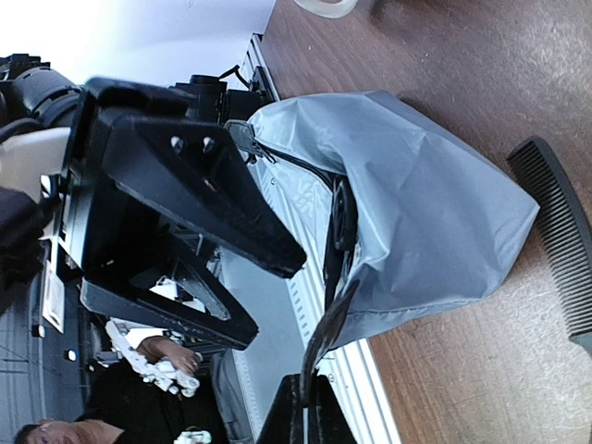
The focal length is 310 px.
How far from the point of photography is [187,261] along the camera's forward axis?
15.5 cm

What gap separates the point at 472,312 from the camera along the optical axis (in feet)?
0.561

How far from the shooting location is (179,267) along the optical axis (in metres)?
0.155

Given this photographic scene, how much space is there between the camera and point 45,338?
2.388m

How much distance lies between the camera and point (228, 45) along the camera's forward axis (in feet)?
1.906

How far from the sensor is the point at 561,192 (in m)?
0.119

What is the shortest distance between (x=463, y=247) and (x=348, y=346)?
0.216m

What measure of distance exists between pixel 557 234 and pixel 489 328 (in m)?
0.070

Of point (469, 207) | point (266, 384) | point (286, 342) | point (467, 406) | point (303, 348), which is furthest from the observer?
point (266, 384)

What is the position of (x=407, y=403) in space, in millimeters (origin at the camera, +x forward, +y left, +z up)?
(216, -87, -150)

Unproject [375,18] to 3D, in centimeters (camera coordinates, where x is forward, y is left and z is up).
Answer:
(24.0, -6.8, 18.3)

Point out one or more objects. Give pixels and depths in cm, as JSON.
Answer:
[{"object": "grey pouch", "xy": [425, 203], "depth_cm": 10.7}]

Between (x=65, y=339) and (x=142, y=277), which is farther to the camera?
(x=65, y=339)

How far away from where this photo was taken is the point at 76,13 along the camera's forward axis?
39.9 centimetres

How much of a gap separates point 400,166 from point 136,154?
9.1 centimetres

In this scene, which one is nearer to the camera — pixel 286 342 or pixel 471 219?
pixel 471 219

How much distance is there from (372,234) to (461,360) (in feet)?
0.465

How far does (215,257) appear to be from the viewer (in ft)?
2.727
